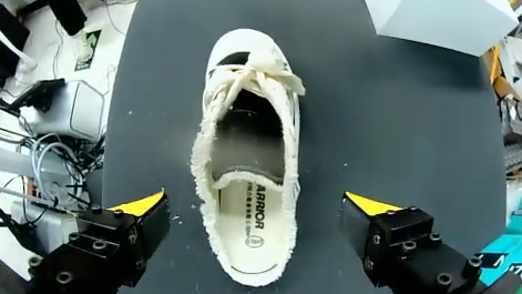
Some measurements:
Q: Can you estimate how wide the shoe at column 245, row 151 actually is?
A: Approx. 0.076 meters
Q: What depth would a depth sensor at the camera report for the shoe at column 245, row 151?
A: Approx. 0.180 meters
